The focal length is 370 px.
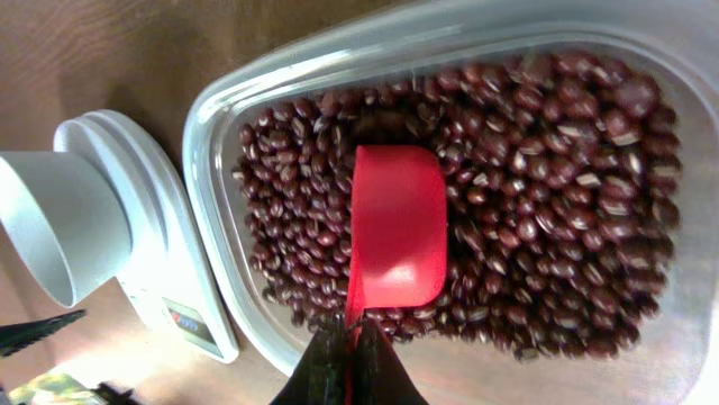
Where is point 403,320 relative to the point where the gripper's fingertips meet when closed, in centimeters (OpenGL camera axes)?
(1.8, -0.9, -4.1)

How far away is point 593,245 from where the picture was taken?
102 mm

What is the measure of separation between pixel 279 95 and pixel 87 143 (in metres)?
0.227

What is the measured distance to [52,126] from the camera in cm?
39.6

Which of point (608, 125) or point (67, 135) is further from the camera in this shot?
point (67, 135)

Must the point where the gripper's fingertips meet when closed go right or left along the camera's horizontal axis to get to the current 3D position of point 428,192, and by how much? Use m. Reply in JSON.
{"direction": "right", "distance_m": 0.021}

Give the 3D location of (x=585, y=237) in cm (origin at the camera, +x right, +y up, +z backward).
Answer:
(6.5, -1.0, -10.3)

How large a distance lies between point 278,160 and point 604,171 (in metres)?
0.102

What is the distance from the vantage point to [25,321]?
898mm

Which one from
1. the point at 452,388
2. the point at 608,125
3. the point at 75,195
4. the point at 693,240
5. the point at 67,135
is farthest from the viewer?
the point at 67,135

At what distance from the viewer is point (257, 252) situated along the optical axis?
15.1 cm

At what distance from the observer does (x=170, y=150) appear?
27.8cm

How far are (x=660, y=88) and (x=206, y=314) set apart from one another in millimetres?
308

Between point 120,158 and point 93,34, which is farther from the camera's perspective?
point 93,34

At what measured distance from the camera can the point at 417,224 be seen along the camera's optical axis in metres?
0.101

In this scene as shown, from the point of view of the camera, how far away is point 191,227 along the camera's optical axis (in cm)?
27.7

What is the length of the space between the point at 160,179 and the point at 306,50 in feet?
0.690

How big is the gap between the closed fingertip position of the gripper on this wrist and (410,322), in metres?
0.046

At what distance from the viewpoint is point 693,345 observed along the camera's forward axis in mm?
130

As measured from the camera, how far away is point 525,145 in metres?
0.105

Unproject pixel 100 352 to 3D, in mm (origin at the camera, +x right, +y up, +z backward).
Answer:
(-438, -259, -618)

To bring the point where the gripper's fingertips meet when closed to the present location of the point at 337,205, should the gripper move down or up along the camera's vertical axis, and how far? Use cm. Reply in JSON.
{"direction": "up", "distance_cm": 3.4}

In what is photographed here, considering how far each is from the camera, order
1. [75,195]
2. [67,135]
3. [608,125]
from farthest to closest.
[67,135] → [75,195] → [608,125]

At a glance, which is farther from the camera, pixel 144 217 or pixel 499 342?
pixel 144 217

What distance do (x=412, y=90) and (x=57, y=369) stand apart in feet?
3.924

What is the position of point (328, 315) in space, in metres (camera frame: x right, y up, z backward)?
(-0.011, -0.046, -0.147)

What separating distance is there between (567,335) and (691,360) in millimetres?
63
